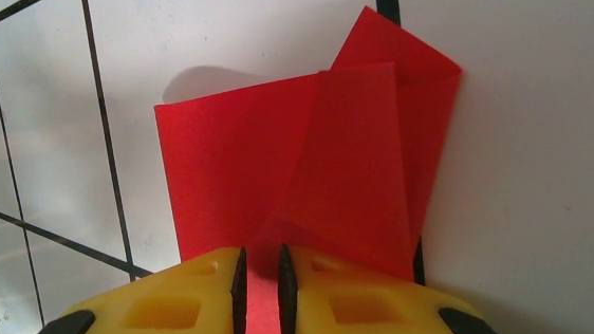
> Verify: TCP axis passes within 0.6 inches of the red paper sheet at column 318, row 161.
Nope.
